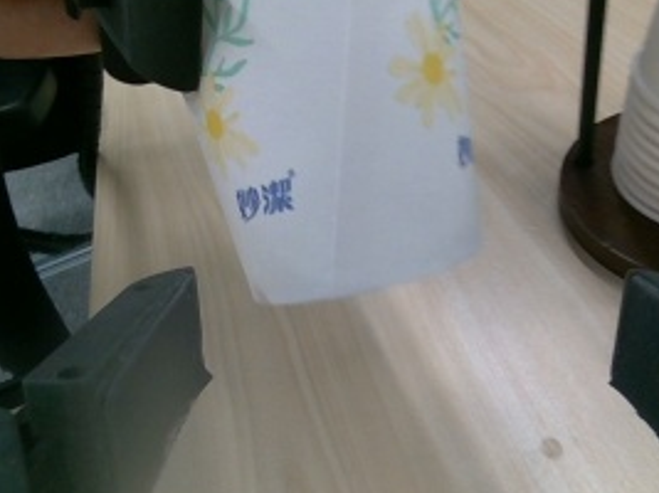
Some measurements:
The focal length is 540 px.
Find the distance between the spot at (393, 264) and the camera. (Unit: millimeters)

100 millimeters

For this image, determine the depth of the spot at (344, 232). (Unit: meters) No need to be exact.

0.10 meters

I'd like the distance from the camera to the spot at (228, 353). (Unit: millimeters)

213 millimeters

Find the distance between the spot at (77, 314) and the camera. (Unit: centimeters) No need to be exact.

118 centimeters

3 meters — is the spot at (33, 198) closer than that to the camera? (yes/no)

Yes

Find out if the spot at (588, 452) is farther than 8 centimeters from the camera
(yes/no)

Yes

